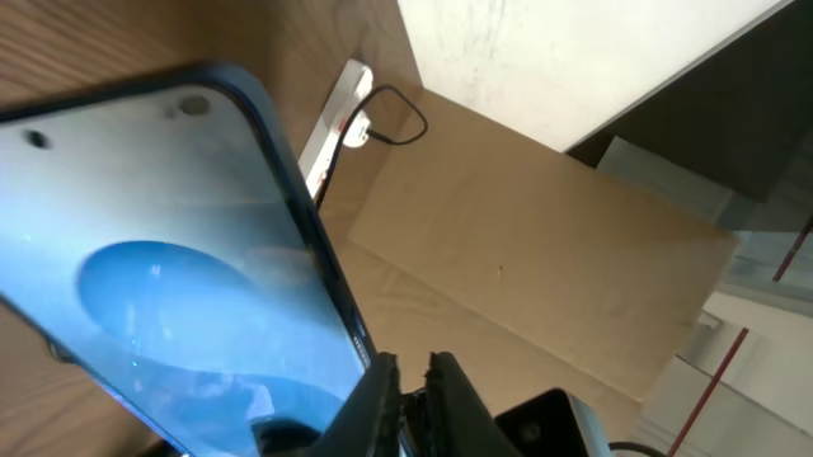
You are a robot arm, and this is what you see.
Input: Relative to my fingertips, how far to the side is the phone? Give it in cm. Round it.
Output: With respect to the gripper tips, the lateral displacement of the phone is 5 cm to the left.
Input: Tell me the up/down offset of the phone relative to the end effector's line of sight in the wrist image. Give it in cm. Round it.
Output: Aligning the fingers with the phone, as seen in the wrist camera, takes a vertical move of 3 cm up.
